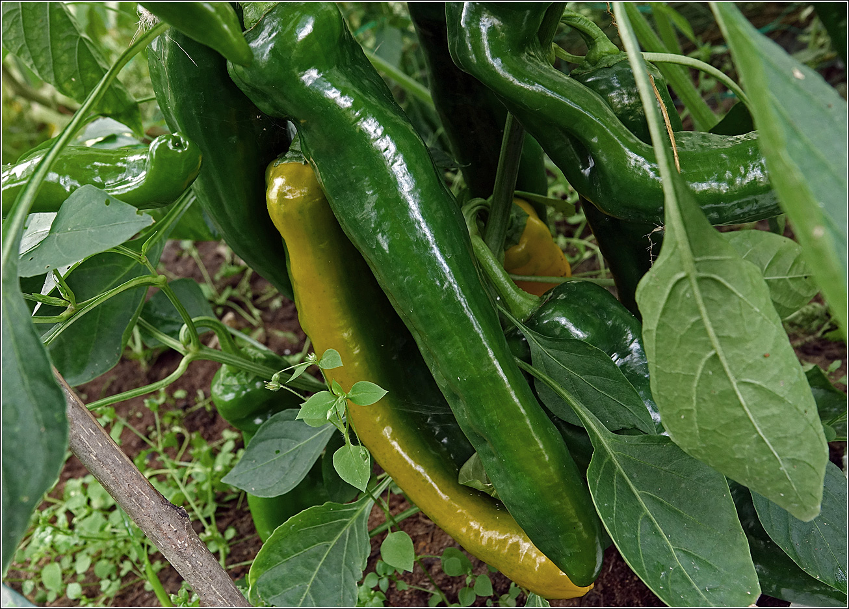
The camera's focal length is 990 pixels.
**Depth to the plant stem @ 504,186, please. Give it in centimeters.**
~42.2 centimeters.

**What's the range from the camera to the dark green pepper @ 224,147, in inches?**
~15.4 inches.

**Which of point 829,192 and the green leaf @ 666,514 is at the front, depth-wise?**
Point 829,192.

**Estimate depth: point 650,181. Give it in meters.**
~0.344 meters.

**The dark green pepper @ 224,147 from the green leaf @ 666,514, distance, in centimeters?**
~21.7 centimeters.

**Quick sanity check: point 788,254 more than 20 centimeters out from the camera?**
Yes.

